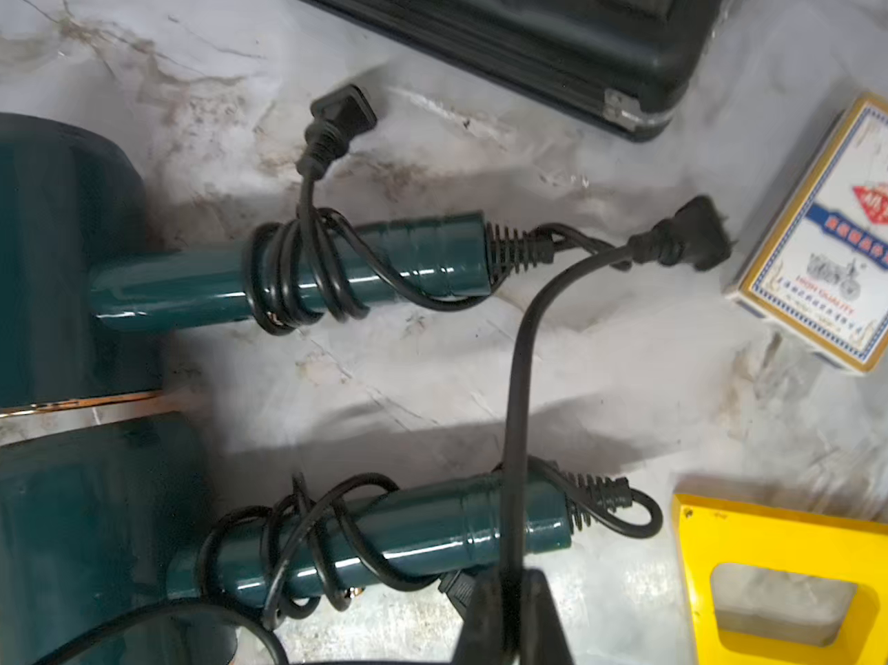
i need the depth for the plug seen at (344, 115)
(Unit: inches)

7.8 in.

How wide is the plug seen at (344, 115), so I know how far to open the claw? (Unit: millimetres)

25 mm.

